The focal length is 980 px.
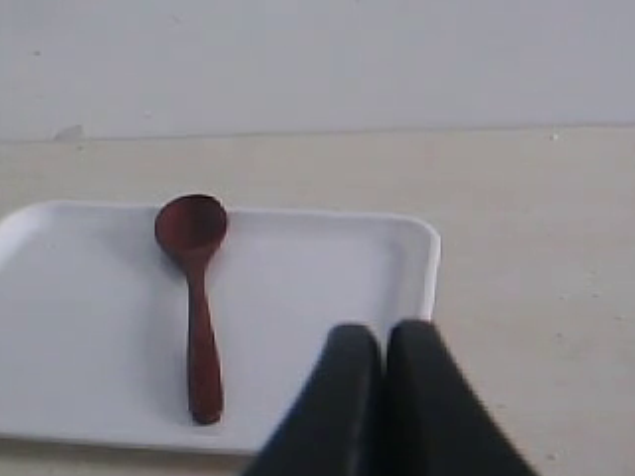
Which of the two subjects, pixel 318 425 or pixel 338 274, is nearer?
pixel 318 425

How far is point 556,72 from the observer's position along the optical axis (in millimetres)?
668

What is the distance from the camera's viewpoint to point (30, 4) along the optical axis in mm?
665

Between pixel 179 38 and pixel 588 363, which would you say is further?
pixel 179 38

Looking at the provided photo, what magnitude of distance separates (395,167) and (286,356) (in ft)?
0.685

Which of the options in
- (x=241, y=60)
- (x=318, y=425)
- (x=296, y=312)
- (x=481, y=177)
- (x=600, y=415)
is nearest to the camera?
(x=318, y=425)

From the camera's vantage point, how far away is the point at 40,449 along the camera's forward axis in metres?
0.445

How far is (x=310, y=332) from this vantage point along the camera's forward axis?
0.498m

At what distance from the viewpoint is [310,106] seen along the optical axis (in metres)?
0.693

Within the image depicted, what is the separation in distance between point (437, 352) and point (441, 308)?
0.406m

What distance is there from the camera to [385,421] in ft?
0.316

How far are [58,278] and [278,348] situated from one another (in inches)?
5.67

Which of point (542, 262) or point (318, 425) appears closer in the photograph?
point (318, 425)

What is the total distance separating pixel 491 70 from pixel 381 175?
0.370 feet

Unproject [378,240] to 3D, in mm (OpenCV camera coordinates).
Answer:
(35, 2, 567)

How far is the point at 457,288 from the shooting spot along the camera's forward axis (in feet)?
1.725

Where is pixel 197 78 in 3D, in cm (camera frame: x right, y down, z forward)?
(-8.4, -11.2, 68.7)

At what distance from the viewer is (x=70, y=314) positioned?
0.526 meters

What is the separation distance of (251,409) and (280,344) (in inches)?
1.88

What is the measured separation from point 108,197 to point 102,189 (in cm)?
1.4

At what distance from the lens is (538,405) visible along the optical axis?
1.455 feet

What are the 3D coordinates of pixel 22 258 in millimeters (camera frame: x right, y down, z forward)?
(-166, 11, 575)

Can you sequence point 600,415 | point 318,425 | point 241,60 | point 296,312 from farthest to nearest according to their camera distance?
point 241,60 > point 296,312 > point 600,415 > point 318,425
